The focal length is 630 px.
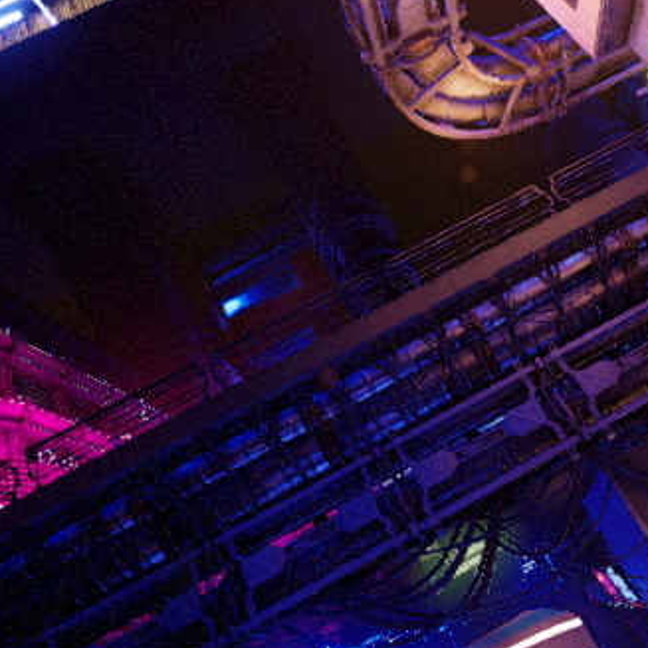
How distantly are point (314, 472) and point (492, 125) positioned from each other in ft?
206

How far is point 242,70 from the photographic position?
67.0 metres

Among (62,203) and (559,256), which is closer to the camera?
(559,256)

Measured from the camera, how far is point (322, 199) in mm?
63674

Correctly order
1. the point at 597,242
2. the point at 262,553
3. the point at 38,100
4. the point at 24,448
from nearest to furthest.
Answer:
the point at 597,242 < the point at 262,553 < the point at 24,448 < the point at 38,100

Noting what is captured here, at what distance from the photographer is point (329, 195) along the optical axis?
207ft

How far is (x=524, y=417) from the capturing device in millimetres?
16629

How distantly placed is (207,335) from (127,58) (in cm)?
2918

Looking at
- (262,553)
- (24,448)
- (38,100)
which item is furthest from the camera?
(38,100)

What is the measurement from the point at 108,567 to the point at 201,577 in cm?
258

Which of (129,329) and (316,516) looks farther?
(129,329)

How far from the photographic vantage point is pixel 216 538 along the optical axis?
701 inches

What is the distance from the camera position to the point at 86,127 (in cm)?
6722

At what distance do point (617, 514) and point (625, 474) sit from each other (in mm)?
4589

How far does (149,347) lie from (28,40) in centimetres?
3471

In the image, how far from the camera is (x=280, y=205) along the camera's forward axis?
7610cm

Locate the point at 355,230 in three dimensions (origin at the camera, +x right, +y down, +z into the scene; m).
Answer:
(3.24, -9.02, 59.44)

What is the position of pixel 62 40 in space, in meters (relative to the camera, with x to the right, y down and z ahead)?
(-26.71, -29.73, 67.35)

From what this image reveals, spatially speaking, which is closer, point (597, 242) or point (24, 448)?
point (597, 242)

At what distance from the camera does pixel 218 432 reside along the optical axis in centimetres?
1788

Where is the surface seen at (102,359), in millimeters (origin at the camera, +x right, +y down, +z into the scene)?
(-20468, 2927, 64088)

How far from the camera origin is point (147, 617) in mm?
34639

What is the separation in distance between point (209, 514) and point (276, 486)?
1.93 m
